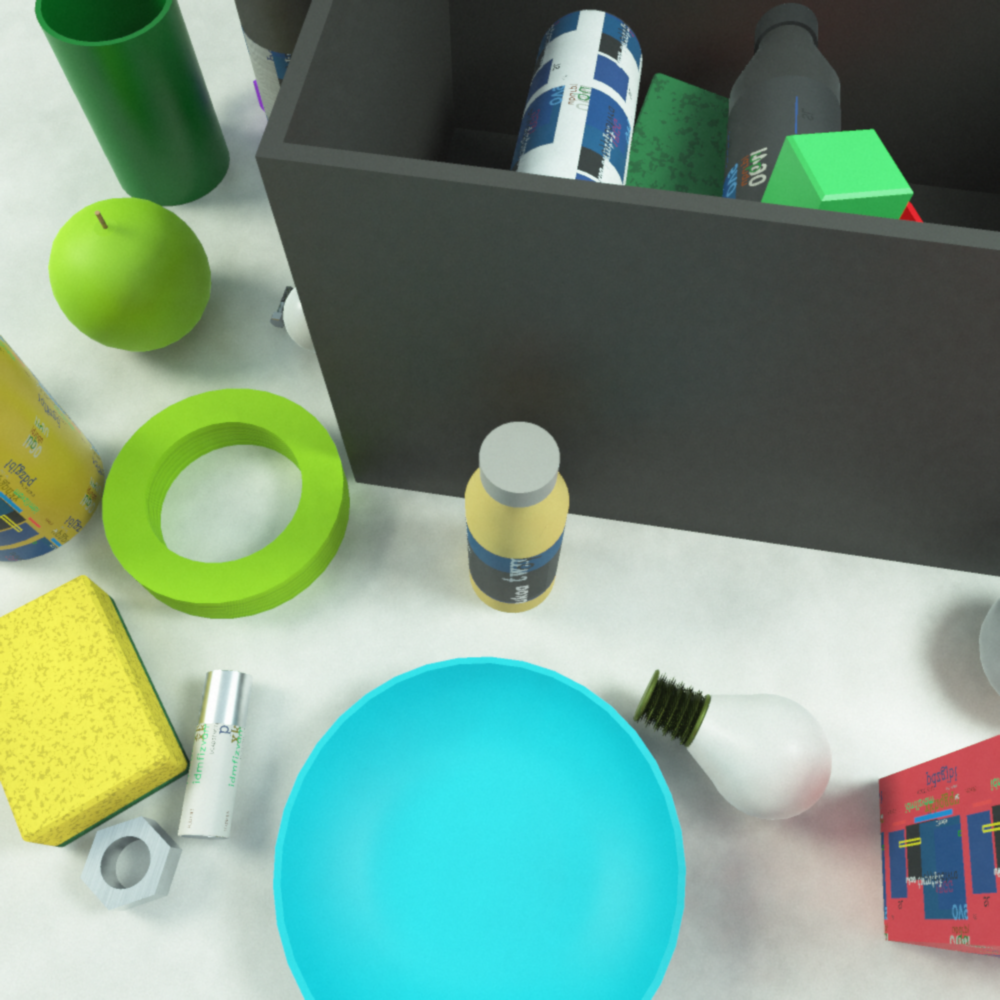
1. How much distance lies between the surface at [815, 340] and the battery @ [216, 756], point to point, in meters? Roughly is fine. Tell me briefly.
Roughly 0.29 meters in a straight line.
2. Which has the larger depth value, the bolt @ [278, 315] or the surface at [687, 716]? Tell me briefly.
It would be the bolt @ [278, 315].
3. From where the camera stands, is the sponge @ [78, 716] or the surface at [815, 340] closer? Tell me briefly.
That would be the surface at [815, 340].
4. How far apart, point to point, are the bulb @ [745, 745] and the sponge @ [78, 716], in meters? Roughly is fine. Tell me briefly.
Approximately 0.28 meters.
5. Quick one: depth of the bulb @ [745, 745], in meters? Roughly is fine. Tell me briefly.
That's 0.37 meters.
6. Camera-to-surface at [151, 135] range, in meters? Roughly is fine. Tell me briefly.
Around 0.50 meters.
7. Find the depth of the surface at [200, 475]. Use meters. Roughly is fine. Tell me briefly.
0.47 meters from the camera.
